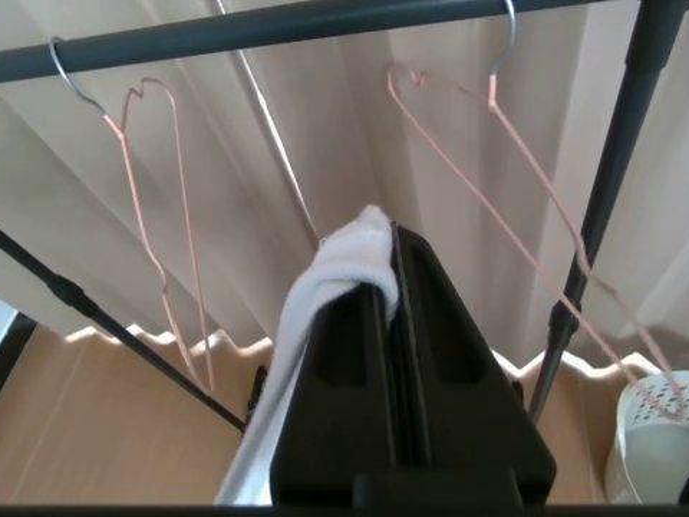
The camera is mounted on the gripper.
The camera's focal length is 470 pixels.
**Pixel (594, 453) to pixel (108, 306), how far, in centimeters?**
That's roughly 148.3 cm.

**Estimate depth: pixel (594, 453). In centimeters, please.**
121.8 cm from the camera.

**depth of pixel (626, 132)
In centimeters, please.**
The depth is 33.4 cm.

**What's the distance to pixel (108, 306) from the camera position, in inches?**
The camera is 59.5 in from pixel (108, 306).

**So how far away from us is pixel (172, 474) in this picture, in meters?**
About 1.428 m from the camera.

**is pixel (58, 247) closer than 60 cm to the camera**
no

